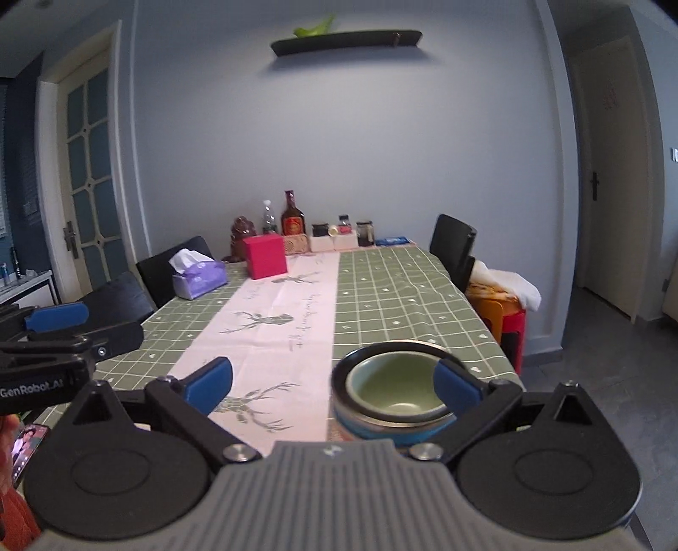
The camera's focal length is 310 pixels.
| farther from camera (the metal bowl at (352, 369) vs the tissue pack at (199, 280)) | the tissue pack |
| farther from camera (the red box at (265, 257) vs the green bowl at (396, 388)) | the red box |
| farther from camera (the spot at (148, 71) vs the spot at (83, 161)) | the spot at (83, 161) |
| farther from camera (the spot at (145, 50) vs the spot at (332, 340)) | the spot at (145, 50) |
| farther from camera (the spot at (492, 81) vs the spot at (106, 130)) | the spot at (106, 130) |
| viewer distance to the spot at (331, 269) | 102.4 centimetres |
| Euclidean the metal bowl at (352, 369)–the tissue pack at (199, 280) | 74.2 centimetres |
